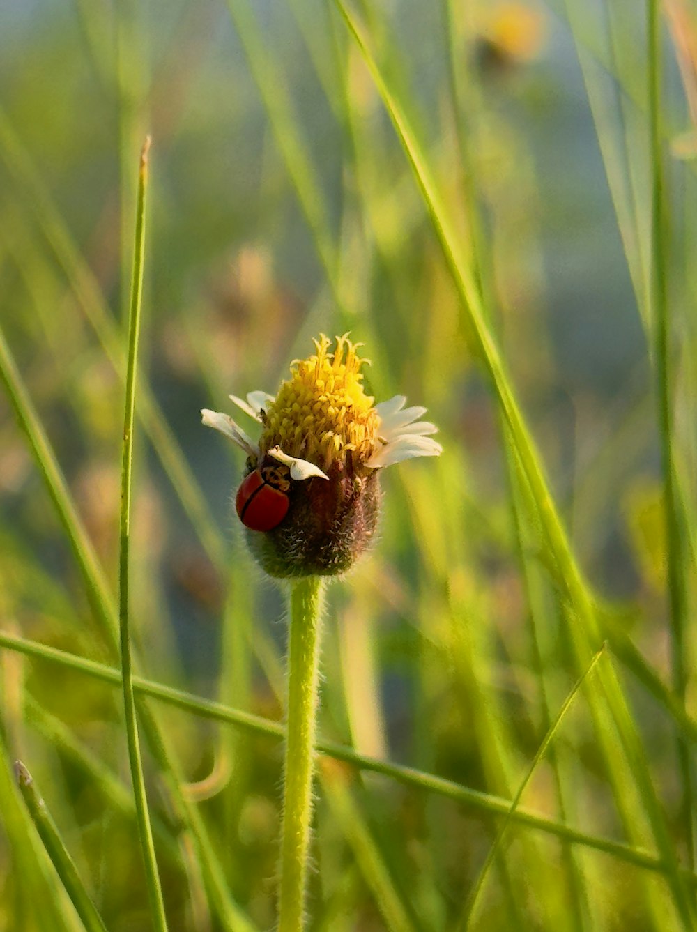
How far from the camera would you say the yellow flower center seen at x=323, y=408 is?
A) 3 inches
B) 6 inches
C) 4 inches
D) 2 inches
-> C) 4 inches
